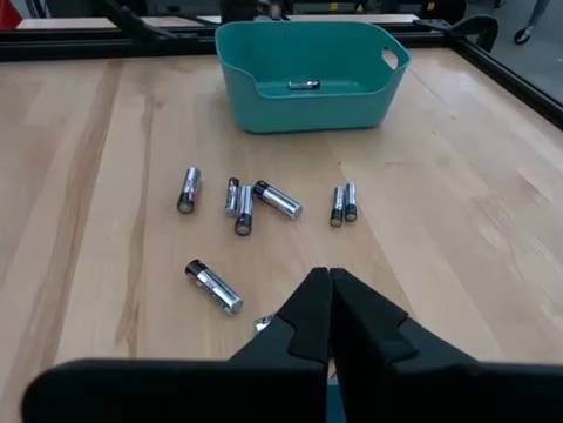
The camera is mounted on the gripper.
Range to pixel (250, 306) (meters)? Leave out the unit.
0.265
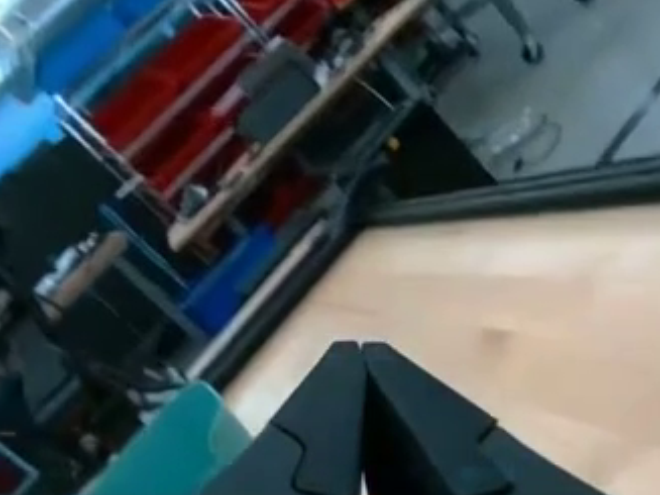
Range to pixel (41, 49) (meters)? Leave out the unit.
3.756
